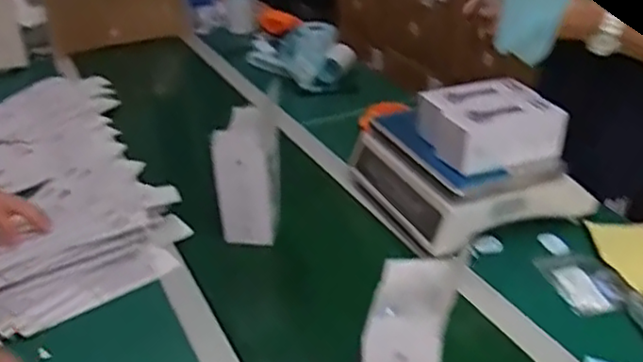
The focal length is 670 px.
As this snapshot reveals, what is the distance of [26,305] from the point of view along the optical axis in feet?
2.828

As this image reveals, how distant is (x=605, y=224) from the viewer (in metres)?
0.963

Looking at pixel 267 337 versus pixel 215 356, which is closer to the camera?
pixel 215 356

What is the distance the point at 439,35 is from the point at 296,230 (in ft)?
4.564

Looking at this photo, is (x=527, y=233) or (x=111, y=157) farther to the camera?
(x=111, y=157)

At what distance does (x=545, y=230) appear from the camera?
0.964 meters

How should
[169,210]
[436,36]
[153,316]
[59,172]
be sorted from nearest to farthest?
[153,316]
[169,210]
[59,172]
[436,36]

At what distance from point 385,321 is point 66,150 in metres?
0.836

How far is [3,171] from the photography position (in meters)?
1.188

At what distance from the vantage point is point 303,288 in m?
1.058

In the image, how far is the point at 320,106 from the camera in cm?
151.7

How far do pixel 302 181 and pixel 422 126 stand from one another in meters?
0.201

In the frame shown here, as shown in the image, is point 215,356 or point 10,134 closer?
point 215,356

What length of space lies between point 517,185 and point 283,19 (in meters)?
0.901

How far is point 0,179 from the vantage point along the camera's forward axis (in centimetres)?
119.0

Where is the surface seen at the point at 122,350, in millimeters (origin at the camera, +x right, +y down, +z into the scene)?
(-251, 213, 837)

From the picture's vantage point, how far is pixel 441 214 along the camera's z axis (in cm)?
90.9

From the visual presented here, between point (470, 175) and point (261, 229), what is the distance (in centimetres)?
31.2

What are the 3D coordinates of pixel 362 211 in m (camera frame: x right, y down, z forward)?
(0.064, 0.048, 1.046)

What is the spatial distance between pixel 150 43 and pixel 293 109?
0.519m

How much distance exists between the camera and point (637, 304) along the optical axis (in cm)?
80.2

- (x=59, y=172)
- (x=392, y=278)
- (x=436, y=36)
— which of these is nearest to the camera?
(x=392, y=278)

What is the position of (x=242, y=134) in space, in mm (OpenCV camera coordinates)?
(-107, -64, 907)
